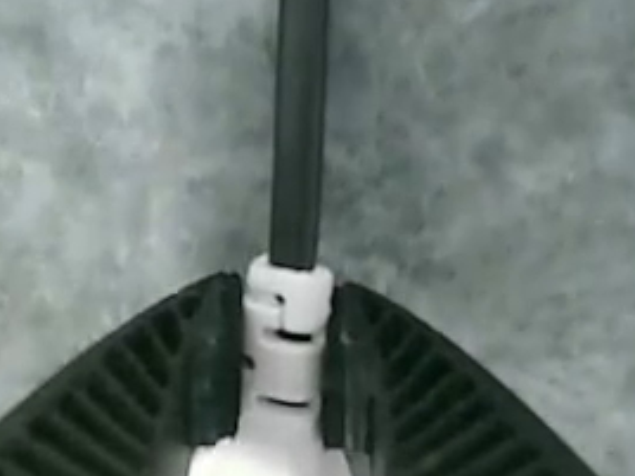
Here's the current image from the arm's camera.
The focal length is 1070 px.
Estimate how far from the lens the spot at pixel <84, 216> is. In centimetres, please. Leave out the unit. 12.9
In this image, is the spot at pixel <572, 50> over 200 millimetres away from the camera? No.
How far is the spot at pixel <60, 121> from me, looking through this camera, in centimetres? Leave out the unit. 12.5
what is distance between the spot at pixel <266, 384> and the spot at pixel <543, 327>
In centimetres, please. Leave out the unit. 3.4
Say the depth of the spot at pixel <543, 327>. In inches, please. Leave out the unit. 5.2
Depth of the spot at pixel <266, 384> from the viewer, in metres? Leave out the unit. 0.125
